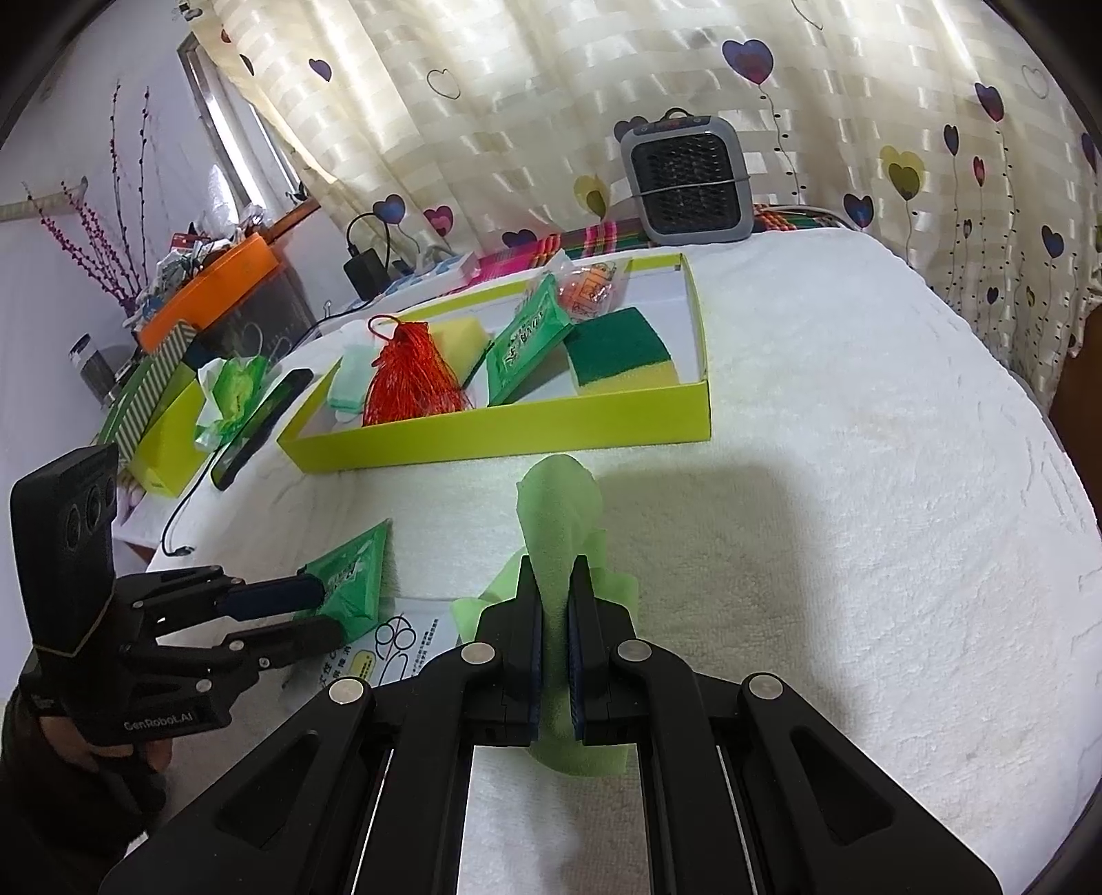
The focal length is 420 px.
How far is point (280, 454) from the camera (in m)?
0.33
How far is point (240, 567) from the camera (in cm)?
23.8
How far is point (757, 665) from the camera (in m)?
0.11
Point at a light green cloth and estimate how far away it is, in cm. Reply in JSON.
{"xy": [560, 504], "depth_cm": 11.1}
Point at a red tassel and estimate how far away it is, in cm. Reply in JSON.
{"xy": [414, 383], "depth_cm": 25.2}
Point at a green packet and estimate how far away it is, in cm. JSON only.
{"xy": [541, 324], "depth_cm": 22.8}
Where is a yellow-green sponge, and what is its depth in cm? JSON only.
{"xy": [618, 352], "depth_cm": 20.1}
